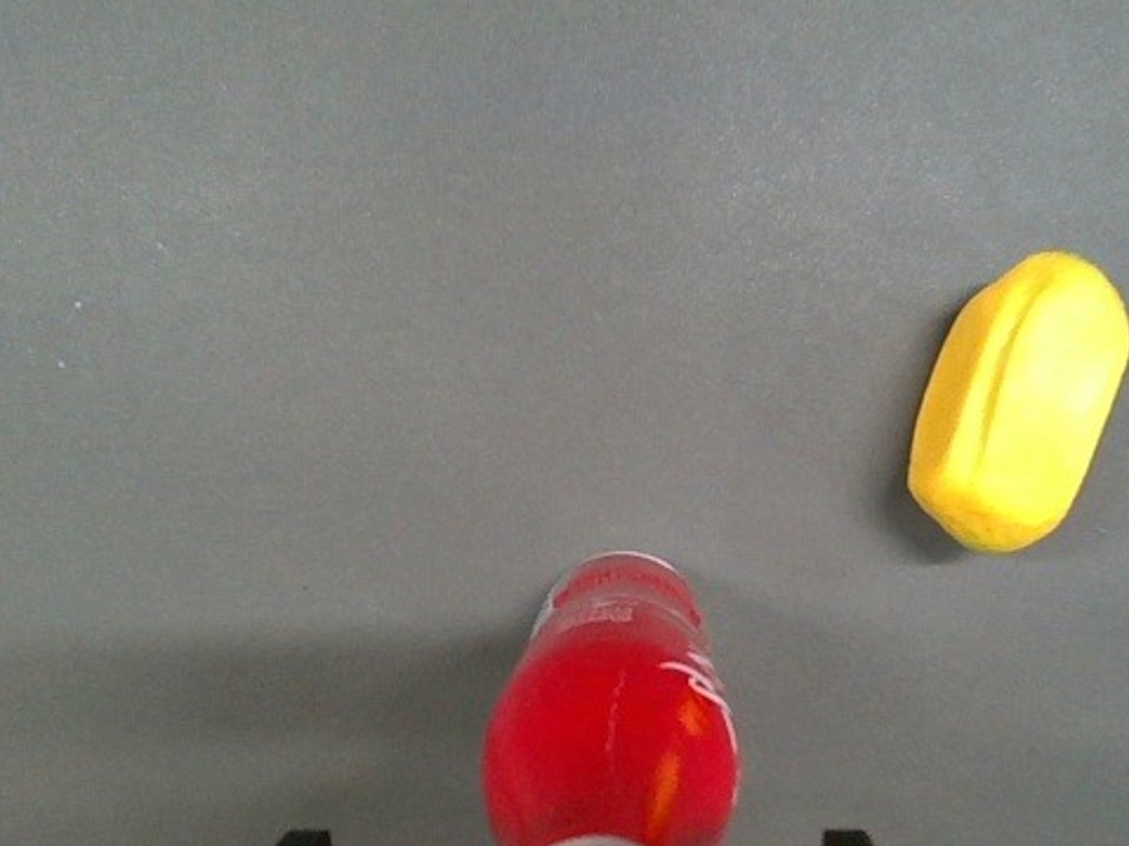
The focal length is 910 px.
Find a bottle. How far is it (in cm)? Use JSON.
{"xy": [609, 764], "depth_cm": 15.0}
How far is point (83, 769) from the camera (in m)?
0.298
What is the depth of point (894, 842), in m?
0.305
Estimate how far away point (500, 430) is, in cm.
28.2
